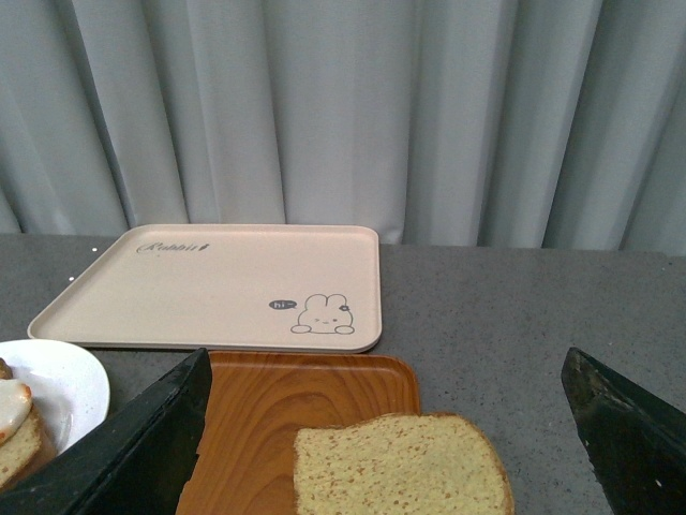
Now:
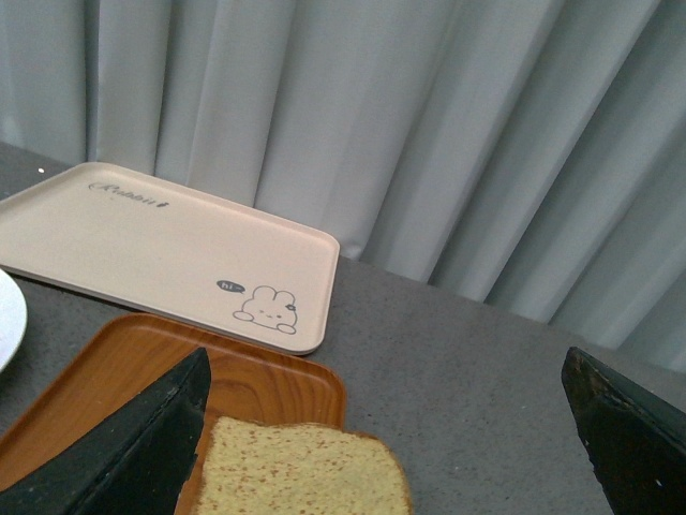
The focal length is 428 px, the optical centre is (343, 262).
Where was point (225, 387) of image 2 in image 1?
[299, 401]
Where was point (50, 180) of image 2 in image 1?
[103, 256]
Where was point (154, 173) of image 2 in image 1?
[189, 220]
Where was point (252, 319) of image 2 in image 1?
[310, 329]
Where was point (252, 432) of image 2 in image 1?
[331, 437]
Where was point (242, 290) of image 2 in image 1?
[294, 304]
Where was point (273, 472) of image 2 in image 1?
[360, 470]
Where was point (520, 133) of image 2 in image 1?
[526, 63]
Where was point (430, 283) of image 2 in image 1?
[479, 244]
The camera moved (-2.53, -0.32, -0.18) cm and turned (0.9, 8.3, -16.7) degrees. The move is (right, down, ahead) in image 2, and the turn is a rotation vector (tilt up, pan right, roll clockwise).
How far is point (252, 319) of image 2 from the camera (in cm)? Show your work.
Match in image 1: (310, 329)
Lens distortion: small
With the camera's turn undone = (310, 329) rotated by (-0.9, -8.3, 16.7) degrees = (228, 316)
Disparity in x = 228 - 252 = -24 px
Pixels from centre = 228 - 343 = -115 px
Depth = (focal length * move right - pixels from centre * move ahead) / disparity = (428 * (-2.53) - (-115) * (-0.18)) / (-24) = (-1082.84 - 20.7) / (-24) = -1103.54 / (-24) = 46.0 cm
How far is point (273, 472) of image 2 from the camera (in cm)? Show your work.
Match in image 1: (360, 470)
Lens distortion: small
With the camera's turn undone = (360, 470) rotated by (-0.9, -8.3, 16.7) degrees = (235, 468)
Disparity in x = 235 - 273 = -38 px
Pixels from centre = 235 - 343 = -108 px
Depth = (focal length * move right - pixels from centre * move ahead) / disparity = (428 * (-2.53) - (-108) * (-0.18)) / (-38) = (-1082.84 - 19.44) / (-38) = -1102.28 / (-38) = 29.0 cm
